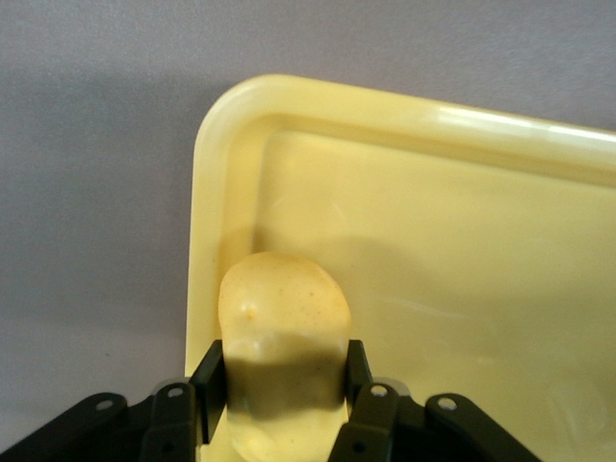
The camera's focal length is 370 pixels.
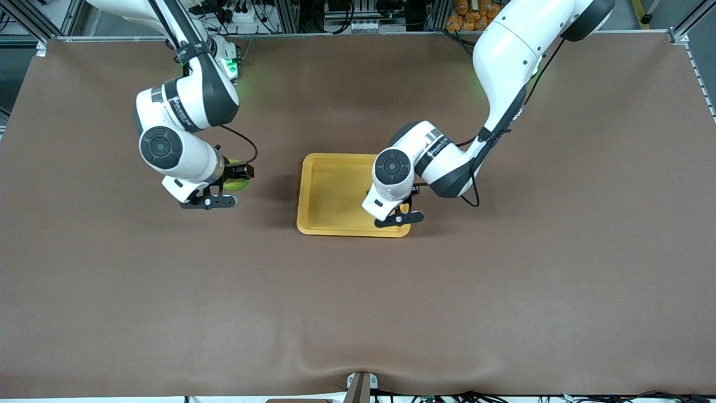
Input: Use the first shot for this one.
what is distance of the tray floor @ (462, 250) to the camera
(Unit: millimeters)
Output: 191 millimetres
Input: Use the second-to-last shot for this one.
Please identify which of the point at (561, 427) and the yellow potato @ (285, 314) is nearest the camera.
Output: the yellow potato @ (285, 314)
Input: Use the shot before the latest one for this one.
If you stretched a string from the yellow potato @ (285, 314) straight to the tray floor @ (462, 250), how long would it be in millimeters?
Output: 105 millimetres
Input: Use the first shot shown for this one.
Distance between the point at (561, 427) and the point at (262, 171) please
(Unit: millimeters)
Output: 229 millimetres
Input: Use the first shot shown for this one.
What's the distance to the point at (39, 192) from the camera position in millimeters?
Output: 207 millimetres
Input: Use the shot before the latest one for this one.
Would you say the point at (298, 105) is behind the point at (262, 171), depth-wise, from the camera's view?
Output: no
